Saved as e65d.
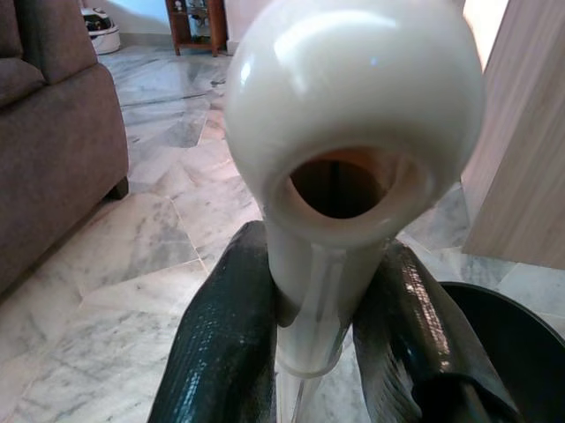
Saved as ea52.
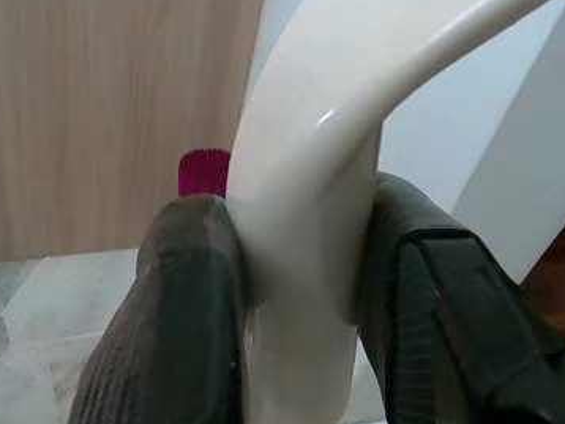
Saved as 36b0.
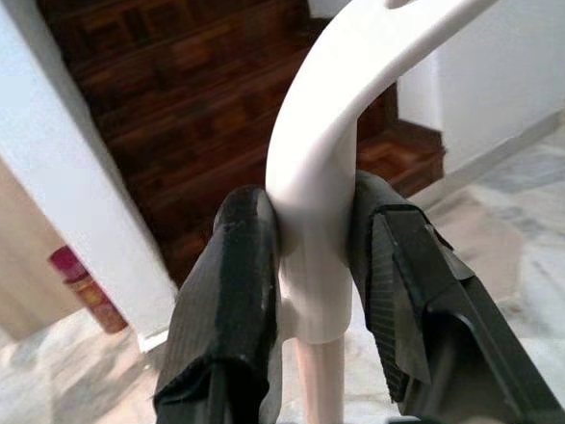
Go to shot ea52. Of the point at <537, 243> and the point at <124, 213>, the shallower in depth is the point at <537, 243>.
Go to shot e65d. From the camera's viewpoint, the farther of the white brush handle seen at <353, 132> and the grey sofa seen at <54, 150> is the grey sofa.
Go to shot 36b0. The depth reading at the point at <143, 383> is 101 centimeters.
